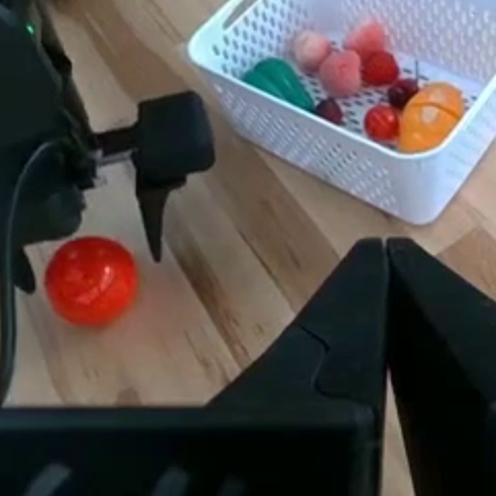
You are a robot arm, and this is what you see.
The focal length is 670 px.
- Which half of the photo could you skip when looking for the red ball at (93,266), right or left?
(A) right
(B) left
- A
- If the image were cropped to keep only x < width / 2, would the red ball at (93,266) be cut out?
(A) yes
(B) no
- B
